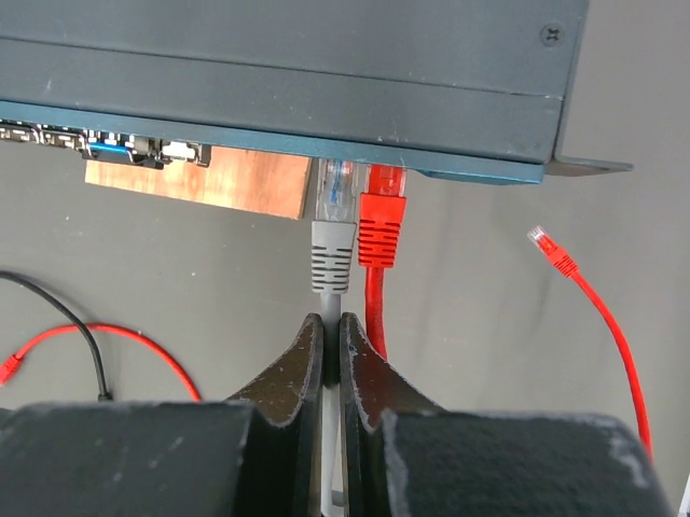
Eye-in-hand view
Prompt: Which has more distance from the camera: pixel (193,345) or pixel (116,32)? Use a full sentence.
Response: Comparing pixel (116,32) with pixel (193,345), the object at greater depth is pixel (193,345).

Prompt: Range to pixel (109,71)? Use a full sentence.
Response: Pixel (109,71) appears at a camera distance of 11.3 centimetres.

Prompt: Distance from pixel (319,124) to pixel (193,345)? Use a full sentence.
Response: Pixel (319,124) lies at a distance from pixel (193,345) of about 38.0 centimetres.

